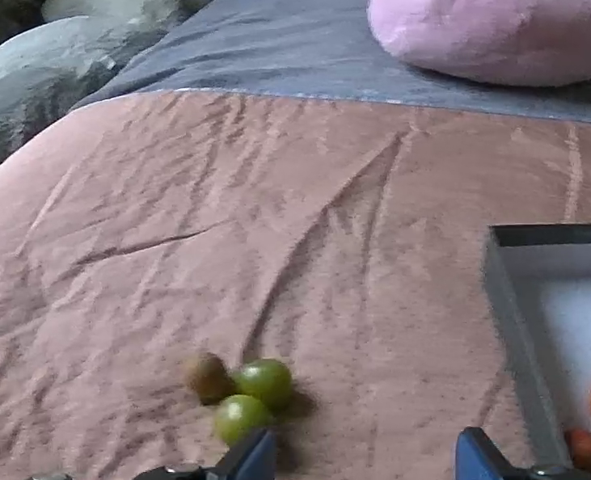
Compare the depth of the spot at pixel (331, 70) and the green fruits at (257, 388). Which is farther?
the spot at pixel (331, 70)
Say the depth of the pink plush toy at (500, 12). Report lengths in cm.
around 56.5 centimeters
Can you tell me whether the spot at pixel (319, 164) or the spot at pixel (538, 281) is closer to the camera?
the spot at pixel (538, 281)
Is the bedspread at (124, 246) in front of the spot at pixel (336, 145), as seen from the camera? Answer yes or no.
yes
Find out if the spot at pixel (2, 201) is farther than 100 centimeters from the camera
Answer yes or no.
no
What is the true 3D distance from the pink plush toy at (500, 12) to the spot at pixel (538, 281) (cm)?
around 32.8 centimeters
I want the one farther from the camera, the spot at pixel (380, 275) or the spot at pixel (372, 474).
the spot at pixel (380, 275)
